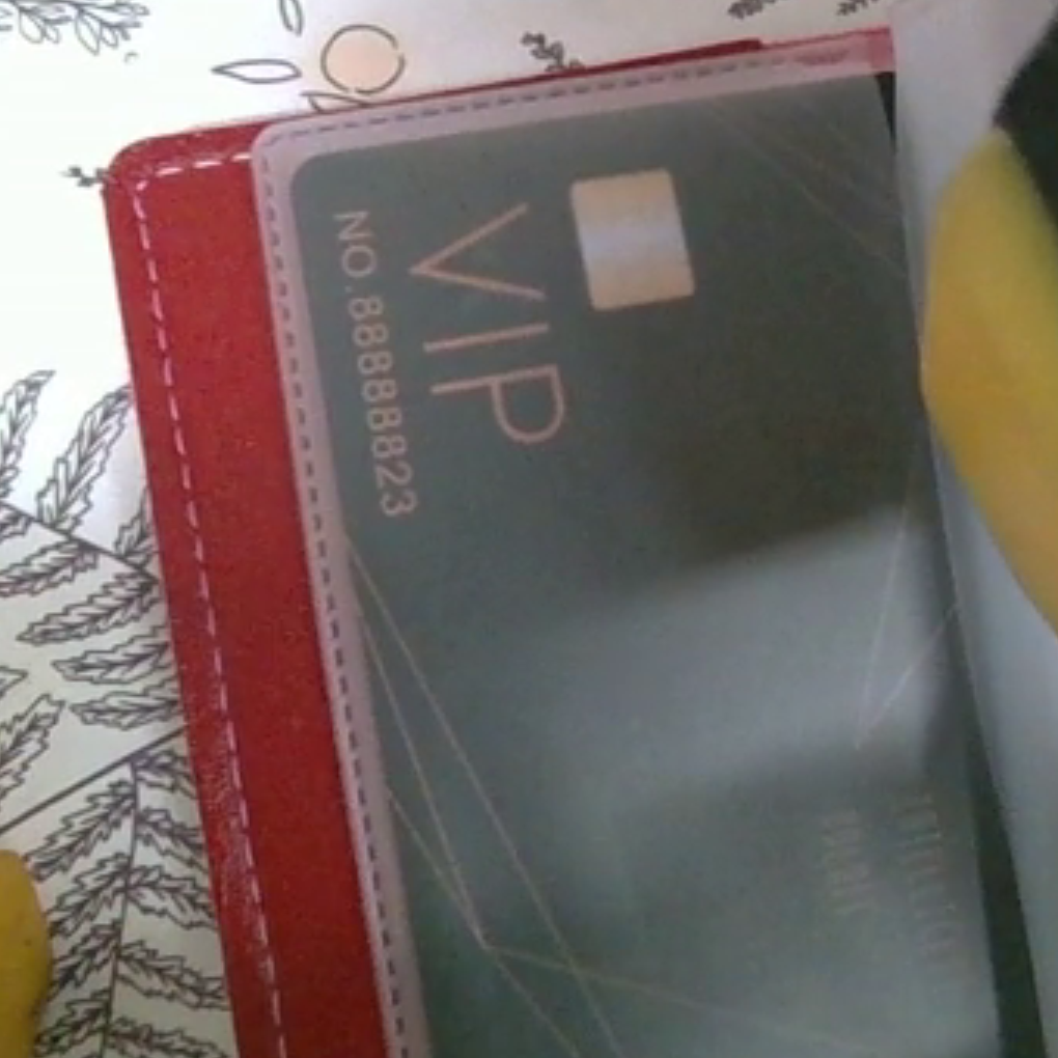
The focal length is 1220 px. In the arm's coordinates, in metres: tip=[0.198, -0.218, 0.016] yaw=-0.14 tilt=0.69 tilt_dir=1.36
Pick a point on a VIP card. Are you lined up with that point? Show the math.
VIP card: at (639, 639)
Going straight down, the gripper lands at: (640, 896)
Offset right in the picture ≈ -0.001 m
Offset up in the picture ≈ 0.019 m
Picture right, in the arm's axes = (cos(yaw), sin(yaw)) = (cos(-0.14), sin(-0.14)) = (0.990, -0.140)
Picture up, in the arm's axes = (-sin(yaw), cos(yaw)) = (0.140, 0.990)
Move = offset right × picture right + offset up × picture up = -0.001 × (0.990, -0.140) + 0.019 × (0.140, 0.990) = (0.002, 0.019) m
New position = tip + move = (0.198, -0.218) + (0.002, 0.019) = (0.200, -0.199) m
Length of the move = √(0.002² + 0.019²) = 0.019 m
Lined up (within 0.02 m)? 0.019 < 0.02, so yes
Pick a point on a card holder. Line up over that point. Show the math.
Card holder: at (203, 639)
Going straight down, the gripper lands at: (640, 896)
Offset right in the picture ≈ -0.034 m
Offset up in the picture ≈ 0.019 m
Picture right, in the arm's axes = (cos(yaw), sin(yaw)) = (cos(-0.14), sin(-0.14)) = (0.990, -0.140)
Picture up, in the arm's axes = (-sin(yaw), cos(yaw)) = (0.140, 0.990)
Move = offset right × picture right + offset up × picture up = -0.034 × (0.990, -0.140) + 0.019 × (0.140, 0.990) = (-0.031, 0.024) m
New position = tip + move = (0.198, -0.218) + (-0.031, 0.024) = (0.167, -0.194) m
Length of the move = √((-0.031)² + 0.024²) = 0.039 m
Lined up to begin with (within 0.02 m)? 0.039 ≥ 0.02, so no
